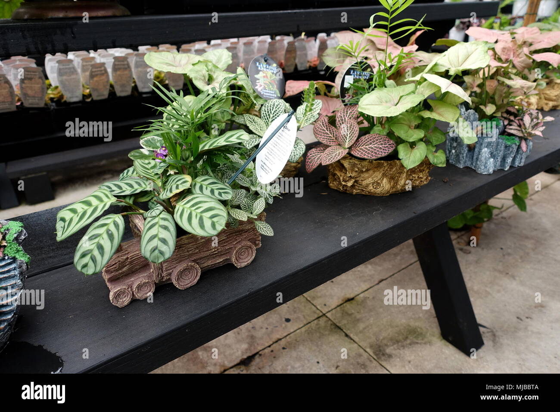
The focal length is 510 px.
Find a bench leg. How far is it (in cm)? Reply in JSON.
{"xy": [447, 289], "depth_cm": 118.5}
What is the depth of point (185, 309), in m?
0.730
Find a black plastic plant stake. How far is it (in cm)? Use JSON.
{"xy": [261, 147], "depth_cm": 77.8}
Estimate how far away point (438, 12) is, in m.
1.380
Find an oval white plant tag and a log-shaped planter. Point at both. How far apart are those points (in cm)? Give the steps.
Oval white plant tag: pixel (275, 149), depth ≈ 76.4 cm
Log-shaped planter: pixel (179, 264), depth ≈ 76.1 cm
Gap in the image plane ≈ 22.2 cm
Depth gap = 76.4 − 76.1 = 0.3 cm
Total distance = √(gap in the image plane² + depth gap²) = √(22.2² + 0.3²) = 22.2 cm
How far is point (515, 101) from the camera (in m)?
1.156
